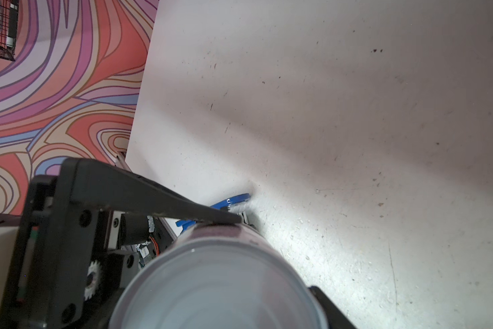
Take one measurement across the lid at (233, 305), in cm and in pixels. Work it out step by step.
Actual size ≈ 6.5 cm
Opposite edges: (116, 305), (318, 305)
Apparent size = 318 - 116 = 202 px
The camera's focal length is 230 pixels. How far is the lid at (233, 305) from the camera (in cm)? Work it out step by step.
Depth = focal length · actual size / apparent size = 230 · 6.5 / 202 = 7.4 cm
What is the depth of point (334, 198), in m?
0.224
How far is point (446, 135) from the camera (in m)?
0.168
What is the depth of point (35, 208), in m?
0.106
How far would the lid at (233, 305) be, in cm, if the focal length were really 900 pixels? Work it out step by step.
Depth = focal length · actual size / apparent size = 900 · 6.5 / 202 = 29.0 cm
